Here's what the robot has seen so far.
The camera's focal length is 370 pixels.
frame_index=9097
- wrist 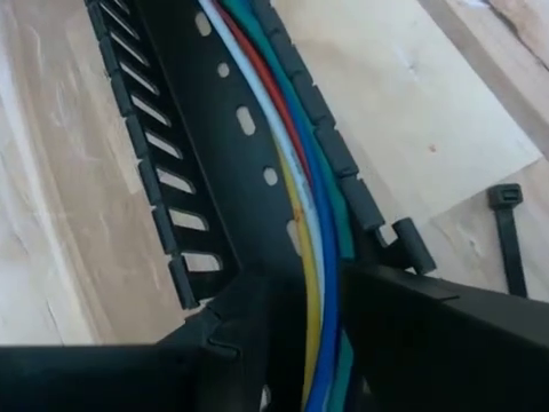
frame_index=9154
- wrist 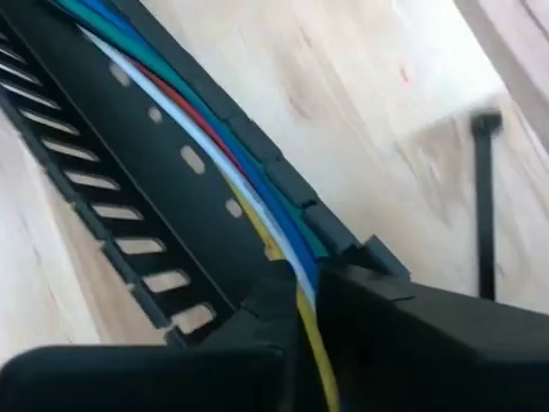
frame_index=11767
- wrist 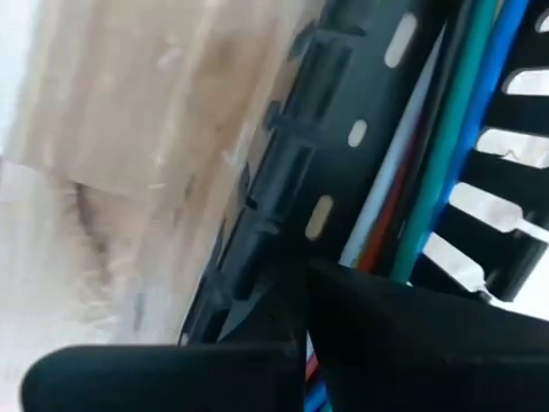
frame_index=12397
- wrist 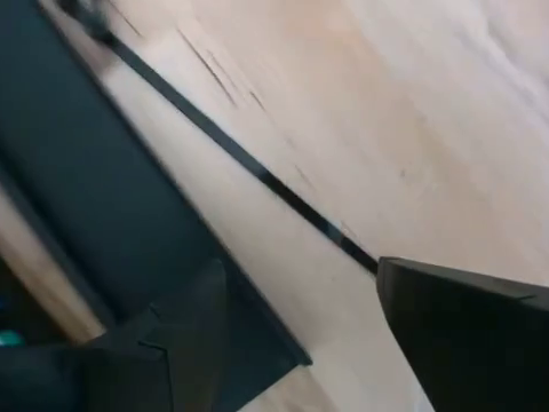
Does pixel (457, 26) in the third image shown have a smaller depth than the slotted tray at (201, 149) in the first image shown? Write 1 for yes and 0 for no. 1
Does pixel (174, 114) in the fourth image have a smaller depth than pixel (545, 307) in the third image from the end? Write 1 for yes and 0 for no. 0
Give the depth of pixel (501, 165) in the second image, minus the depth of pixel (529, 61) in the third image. 0.026m
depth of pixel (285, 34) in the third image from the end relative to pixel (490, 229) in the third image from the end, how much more 0.020m
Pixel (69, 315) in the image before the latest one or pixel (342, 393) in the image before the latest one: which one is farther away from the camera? Pixel (69, 315) in the image before the latest one
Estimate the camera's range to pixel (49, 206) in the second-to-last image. 0.096m
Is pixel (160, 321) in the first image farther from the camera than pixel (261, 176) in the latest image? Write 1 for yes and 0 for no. 0
